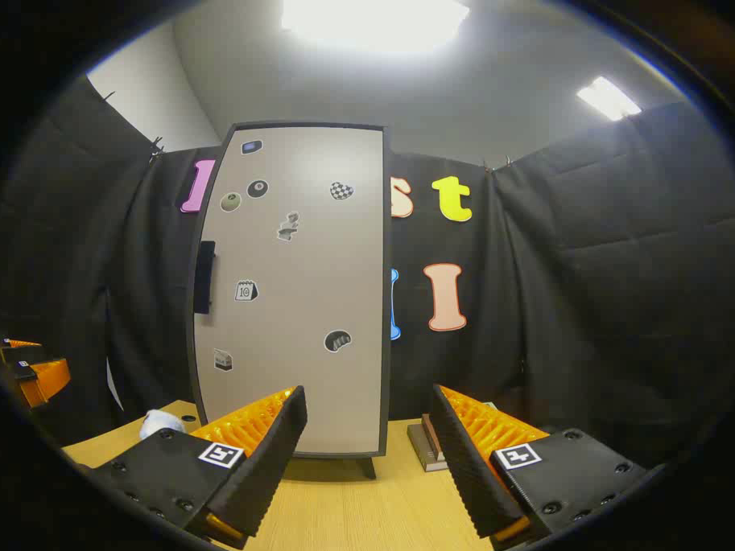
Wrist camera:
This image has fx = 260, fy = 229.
Under 63 cm from the camera, the cabinet door at (292, 289)? True or false? True.
I want to know how far point (559, 410) is from the camera. Answer in centimeters. Leave out the unit. 56.6
For this image, determine the depth of point (472, 188). Answer in centimeters. Leave out the unit. 109.4
In this picture, how far from the camera is point (227, 111) (centimeters)? Leave out the unit. 176.4
